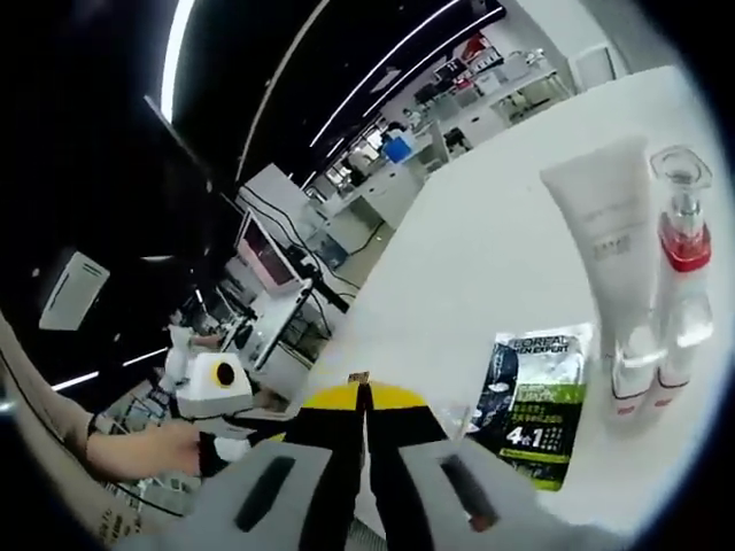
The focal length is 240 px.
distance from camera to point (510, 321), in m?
about 0.252 meters
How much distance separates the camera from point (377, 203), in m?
about 3.012 meters
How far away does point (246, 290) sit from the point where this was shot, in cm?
about 457.3 centimeters
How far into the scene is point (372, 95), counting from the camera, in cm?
about 414.9 centimeters
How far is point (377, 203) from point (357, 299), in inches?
about 100.4 inches
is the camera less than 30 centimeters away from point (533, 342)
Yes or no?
yes
